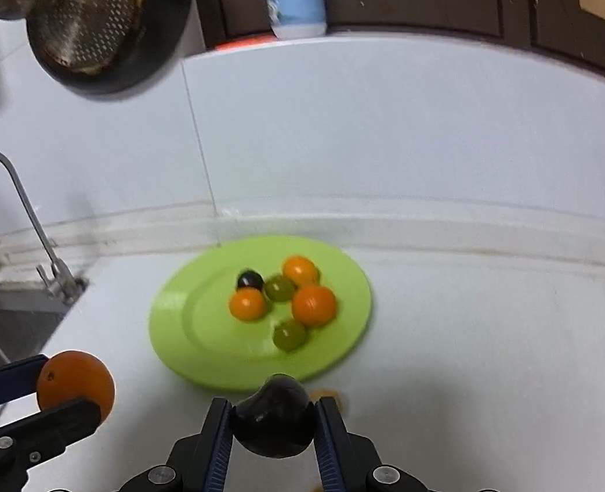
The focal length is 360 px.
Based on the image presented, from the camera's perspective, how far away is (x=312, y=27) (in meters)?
0.327

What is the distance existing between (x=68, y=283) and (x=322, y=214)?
358 mm

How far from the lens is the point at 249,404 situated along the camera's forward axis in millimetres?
103

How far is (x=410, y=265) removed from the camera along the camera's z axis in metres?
0.398

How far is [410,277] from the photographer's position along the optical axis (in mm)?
380

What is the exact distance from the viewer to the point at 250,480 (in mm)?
203

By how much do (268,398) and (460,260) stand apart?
1.188 feet

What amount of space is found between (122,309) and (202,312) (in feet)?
0.367

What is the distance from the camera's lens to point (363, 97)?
1.148ft

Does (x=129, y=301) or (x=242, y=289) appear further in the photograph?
(x=129, y=301)

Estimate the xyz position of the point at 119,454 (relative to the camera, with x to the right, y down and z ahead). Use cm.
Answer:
(-14.4, 15.9, 21.8)

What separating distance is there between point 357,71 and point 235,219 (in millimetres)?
227

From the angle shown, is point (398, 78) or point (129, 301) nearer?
point (398, 78)

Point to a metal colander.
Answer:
[94, 5]

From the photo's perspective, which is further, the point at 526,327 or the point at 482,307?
the point at 482,307

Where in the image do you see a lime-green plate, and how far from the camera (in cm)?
(187, 319), 33.7 cm

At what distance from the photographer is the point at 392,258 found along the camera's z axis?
0.412 m

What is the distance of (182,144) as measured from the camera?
401mm

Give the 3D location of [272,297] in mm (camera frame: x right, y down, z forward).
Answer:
(-29, 50, 345)
